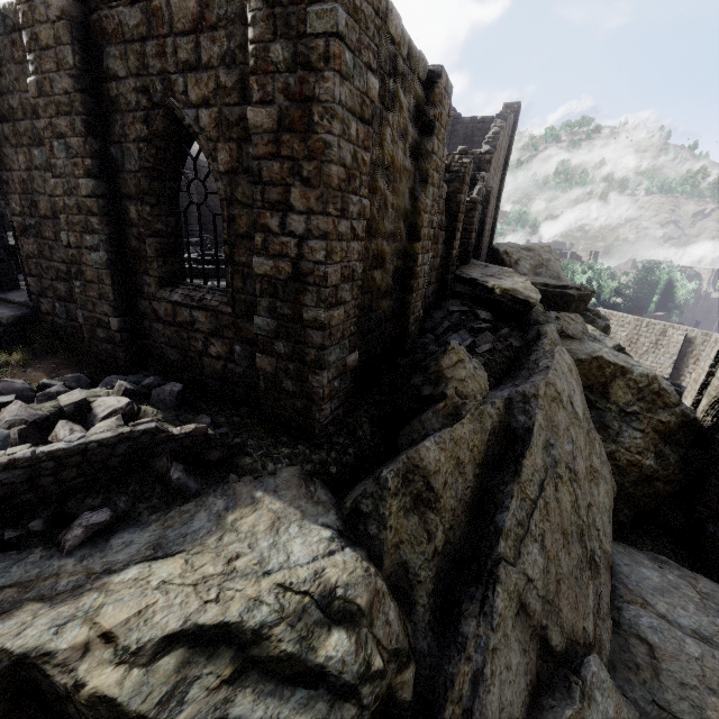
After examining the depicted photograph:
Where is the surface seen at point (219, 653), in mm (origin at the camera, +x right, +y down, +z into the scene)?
(-1394, 2927, 3582)

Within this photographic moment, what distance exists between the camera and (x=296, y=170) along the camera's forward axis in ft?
16.3

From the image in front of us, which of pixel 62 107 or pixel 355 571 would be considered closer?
pixel 355 571

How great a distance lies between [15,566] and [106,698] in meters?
1.91

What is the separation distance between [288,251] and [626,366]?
14095mm

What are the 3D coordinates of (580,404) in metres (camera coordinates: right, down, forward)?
(6.75, 1.39, 10.98)

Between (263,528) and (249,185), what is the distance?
202 inches

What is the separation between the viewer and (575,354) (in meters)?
14.1

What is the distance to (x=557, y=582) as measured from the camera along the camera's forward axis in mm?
7145

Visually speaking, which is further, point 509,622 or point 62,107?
point 62,107

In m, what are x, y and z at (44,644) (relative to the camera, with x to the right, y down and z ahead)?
(-2.91, 2.63, 3.32)

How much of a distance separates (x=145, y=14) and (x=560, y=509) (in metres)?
12.1

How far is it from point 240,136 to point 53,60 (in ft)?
12.8

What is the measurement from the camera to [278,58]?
4.62 meters

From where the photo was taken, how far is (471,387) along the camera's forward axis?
25.5ft

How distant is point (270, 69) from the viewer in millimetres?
4699

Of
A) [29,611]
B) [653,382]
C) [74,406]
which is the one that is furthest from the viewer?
[653,382]

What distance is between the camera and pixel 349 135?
503cm

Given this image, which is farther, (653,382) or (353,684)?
(653,382)

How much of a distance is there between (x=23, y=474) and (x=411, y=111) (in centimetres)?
890

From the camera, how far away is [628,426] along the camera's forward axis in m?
13.5

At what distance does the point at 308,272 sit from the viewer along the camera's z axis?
538cm

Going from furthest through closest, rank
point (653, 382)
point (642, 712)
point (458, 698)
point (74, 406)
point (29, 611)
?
point (653, 382)
point (642, 712)
point (74, 406)
point (458, 698)
point (29, 611)
